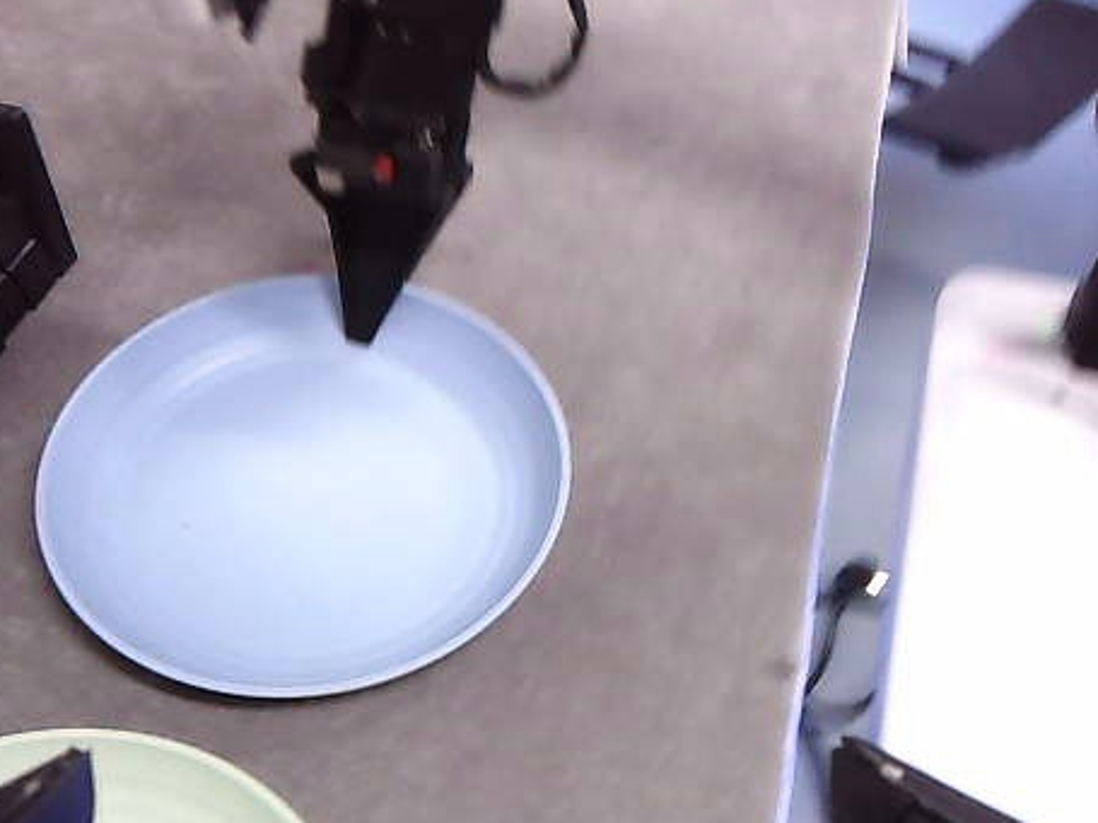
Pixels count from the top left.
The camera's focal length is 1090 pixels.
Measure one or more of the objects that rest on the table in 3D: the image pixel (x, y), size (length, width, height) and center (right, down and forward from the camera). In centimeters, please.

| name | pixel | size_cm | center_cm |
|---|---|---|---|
| light blue plate | [242, 498] | [19.7, 19.6, 1.9] | [-9.6, 2.5, 43.0] |

